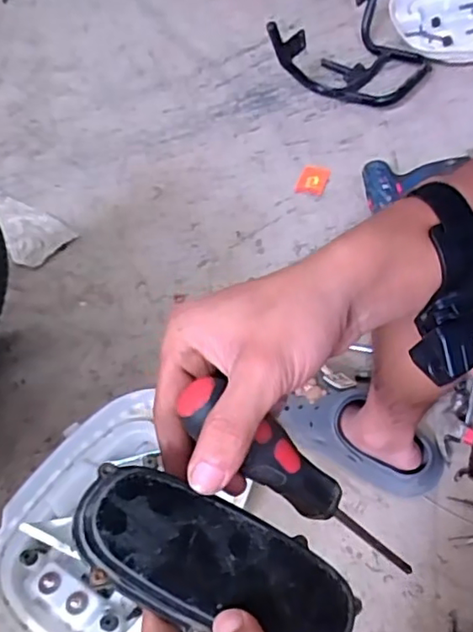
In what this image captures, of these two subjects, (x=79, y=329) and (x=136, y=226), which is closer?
(x=79, y=329)

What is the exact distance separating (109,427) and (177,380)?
0.584 meters

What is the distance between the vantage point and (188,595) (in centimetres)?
22.9

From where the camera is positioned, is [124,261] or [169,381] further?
[124,261]

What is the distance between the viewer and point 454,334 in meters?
0.313

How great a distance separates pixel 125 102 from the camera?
1.351m

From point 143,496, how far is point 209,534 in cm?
3.2

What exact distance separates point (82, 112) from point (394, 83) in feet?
2.060

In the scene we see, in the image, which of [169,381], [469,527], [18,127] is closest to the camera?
[169,381]

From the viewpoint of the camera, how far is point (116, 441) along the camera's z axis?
2.727ft

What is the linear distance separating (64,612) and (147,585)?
558 millimetres

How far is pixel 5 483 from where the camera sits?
0.849m

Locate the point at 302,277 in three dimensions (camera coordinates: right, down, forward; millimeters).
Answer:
(33, -16, 285)

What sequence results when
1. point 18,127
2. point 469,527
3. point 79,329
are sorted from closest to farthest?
point 469,527 → point 79,329 → point 18,127

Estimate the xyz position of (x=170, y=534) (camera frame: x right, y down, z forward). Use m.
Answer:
(-0.026, 0.091, 0.241)

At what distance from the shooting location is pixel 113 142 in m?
1.256

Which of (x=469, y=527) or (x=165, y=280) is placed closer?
(x=469, y=527)

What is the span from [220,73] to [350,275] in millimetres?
1168

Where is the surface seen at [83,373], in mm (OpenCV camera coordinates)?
(-218, 95, 934)

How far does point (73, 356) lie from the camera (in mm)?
950

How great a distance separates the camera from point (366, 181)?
1026 millimetres

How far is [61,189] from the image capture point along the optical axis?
1196 mm

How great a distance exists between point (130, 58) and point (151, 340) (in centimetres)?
75.0
